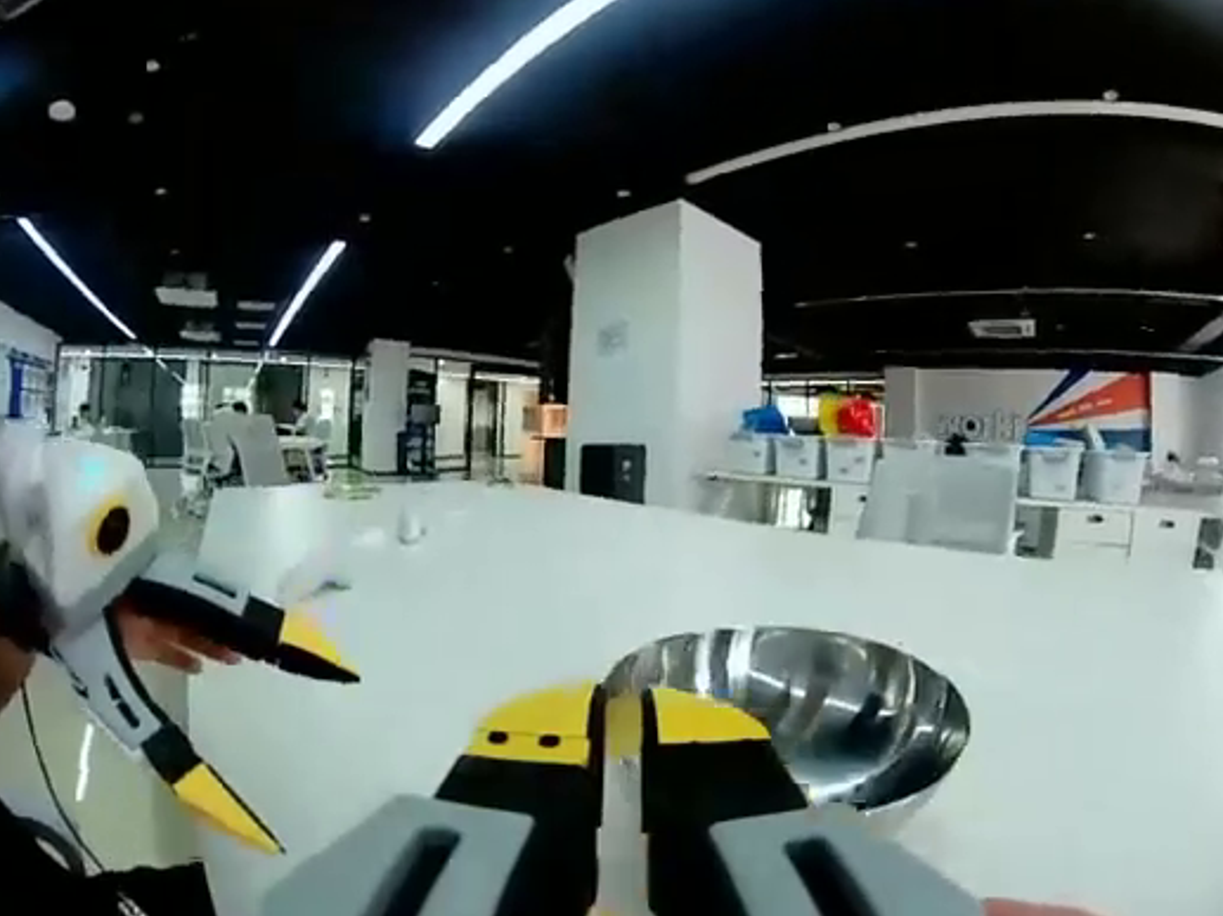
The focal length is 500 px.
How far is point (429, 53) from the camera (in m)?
1.781
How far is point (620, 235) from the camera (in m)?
3.416
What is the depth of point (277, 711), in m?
0.282
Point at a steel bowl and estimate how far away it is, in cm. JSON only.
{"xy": [866, 725], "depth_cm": 23.4}
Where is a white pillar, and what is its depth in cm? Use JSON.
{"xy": [665, 330], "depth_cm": 312.9}
